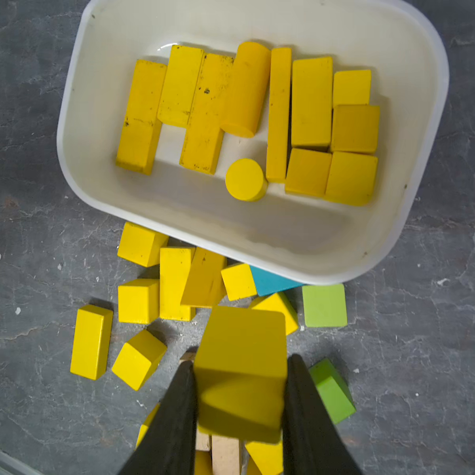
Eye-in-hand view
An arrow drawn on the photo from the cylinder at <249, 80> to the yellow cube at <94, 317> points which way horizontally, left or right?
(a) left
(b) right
(a) left
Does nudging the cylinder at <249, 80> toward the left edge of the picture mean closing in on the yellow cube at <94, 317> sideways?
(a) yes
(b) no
(a) yes
